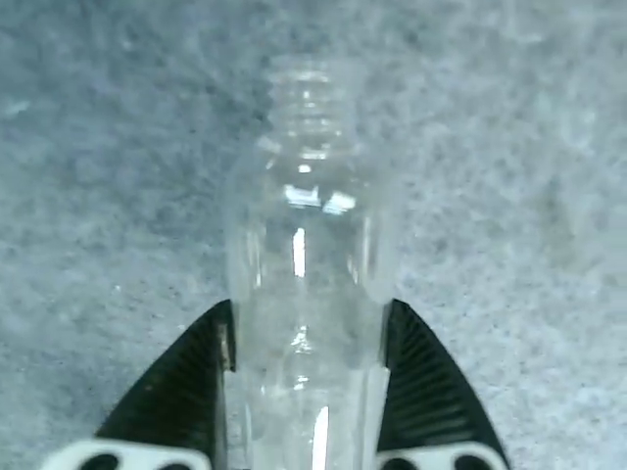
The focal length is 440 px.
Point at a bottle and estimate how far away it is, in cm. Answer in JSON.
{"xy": [310, 230], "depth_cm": 11.8}
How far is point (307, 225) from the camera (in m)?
0.118
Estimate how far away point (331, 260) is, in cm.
12.1
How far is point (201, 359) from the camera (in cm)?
9.9
